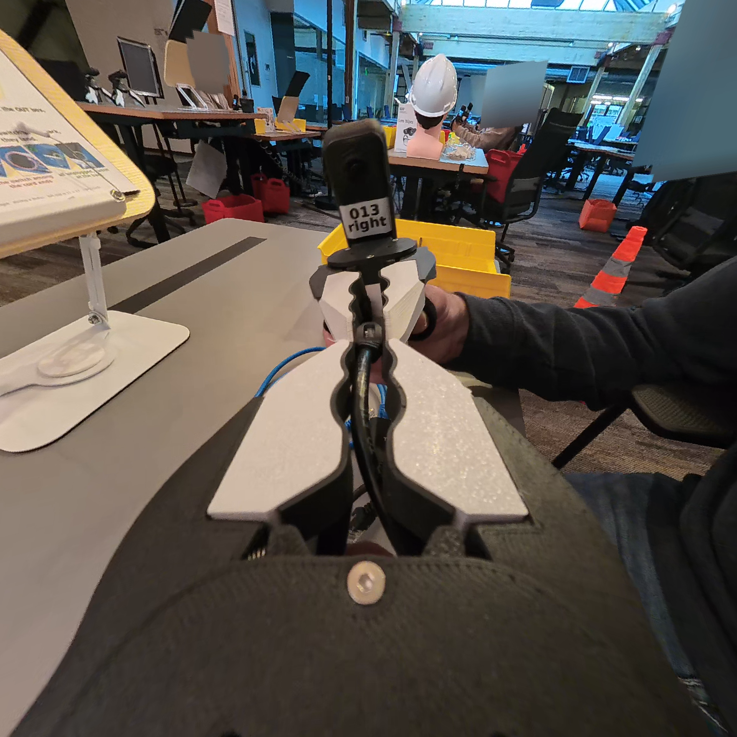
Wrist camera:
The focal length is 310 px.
**Question:** please estimate depth for pixel <95, 457>
Use metres. Format: JSON
**Answer:** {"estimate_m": 0.288}

**Question:** Which one's nearer, pixel <159, 392> or pixel <559, 428>? Format: JSON
**Answer:** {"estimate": "pixel <159, 392>"}

**Question:** Pixel <678, 663> or pixel <536, 409>, farther from camera? Format: JSON
**Answer:** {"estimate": "pixel <536, 409>"}

**Question:** Does pixel <283, 500> or pixel <414, 419> sit farther from the camera? Format: JSON
**Answer:** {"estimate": "pixel <414, 419>"}

**Question:** Calculate the distance from pixel <414, 419> to pixel <678, 663>. Use metres. Format: JSON
**Answer:** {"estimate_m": 0.304}

